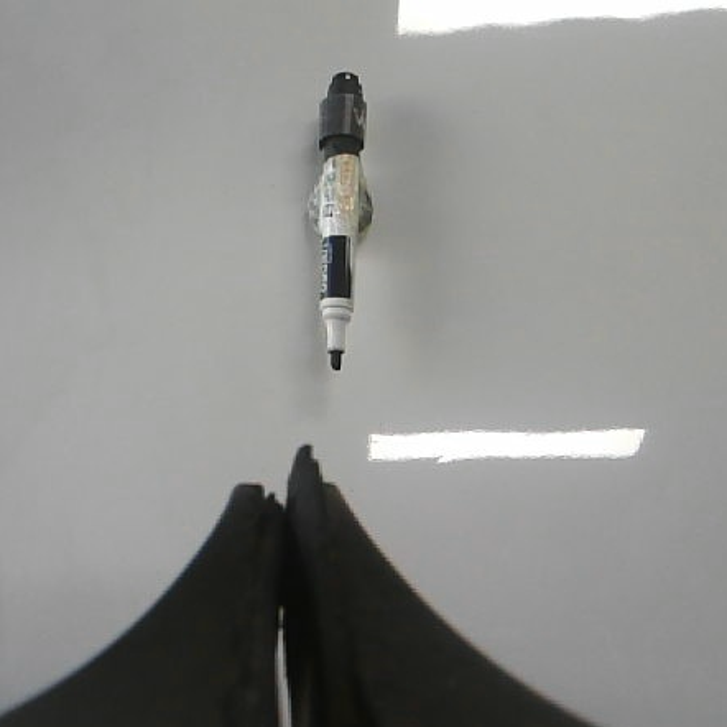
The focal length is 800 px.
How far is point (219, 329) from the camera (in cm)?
37.2
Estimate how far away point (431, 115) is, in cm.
38.8
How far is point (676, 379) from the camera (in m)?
0.357
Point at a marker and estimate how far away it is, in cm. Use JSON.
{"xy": [341, 204], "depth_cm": 34.7}
